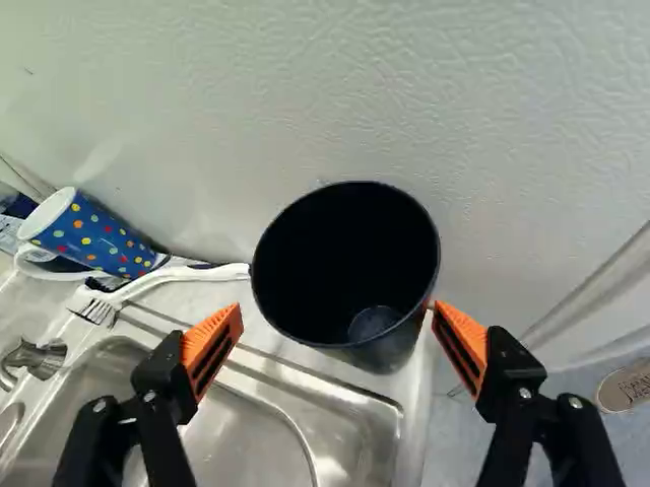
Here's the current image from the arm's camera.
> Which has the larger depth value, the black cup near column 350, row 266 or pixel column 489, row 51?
the black cup near column 350, row 266
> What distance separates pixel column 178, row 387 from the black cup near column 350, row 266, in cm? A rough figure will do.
12 centimeters
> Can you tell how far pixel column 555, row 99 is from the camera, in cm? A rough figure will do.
8 centimeters
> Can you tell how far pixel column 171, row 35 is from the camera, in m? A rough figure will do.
0.10 meters
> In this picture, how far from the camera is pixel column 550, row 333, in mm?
207 millimeters
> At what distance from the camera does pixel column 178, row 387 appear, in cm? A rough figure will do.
11 centimeters
